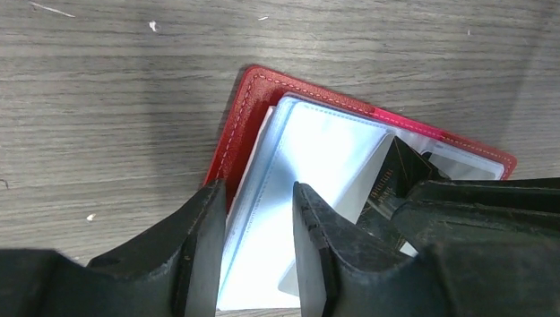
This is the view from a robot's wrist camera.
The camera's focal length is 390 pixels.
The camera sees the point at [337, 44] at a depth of fourteen centimetres.
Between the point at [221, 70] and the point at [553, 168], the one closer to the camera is the point at [221, 70].
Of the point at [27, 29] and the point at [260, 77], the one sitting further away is the point at [260, 77].
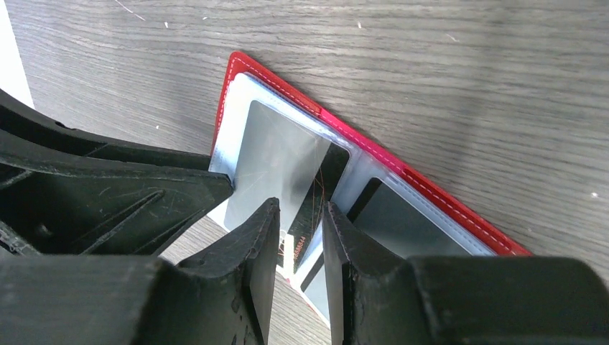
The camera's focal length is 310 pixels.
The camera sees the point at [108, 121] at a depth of twenty-seven centimetres.
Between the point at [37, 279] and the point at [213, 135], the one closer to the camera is the point at [37, 279].
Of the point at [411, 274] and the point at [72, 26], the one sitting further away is the point at [72, 26].
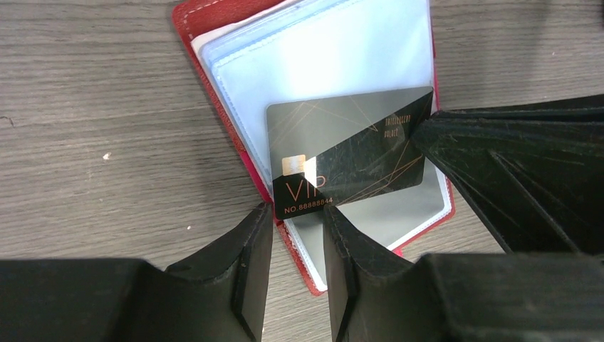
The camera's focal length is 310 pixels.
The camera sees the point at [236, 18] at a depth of eleven centimetres.
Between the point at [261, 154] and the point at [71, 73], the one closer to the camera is the point at [71, 73].
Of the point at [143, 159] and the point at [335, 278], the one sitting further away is the point at [143, 159].
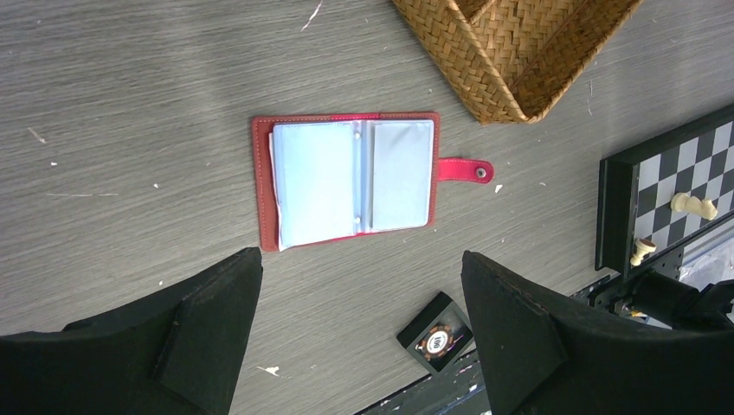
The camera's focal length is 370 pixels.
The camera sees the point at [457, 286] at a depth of forty centimetres.
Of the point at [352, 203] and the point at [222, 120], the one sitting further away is the point at [352, 203].
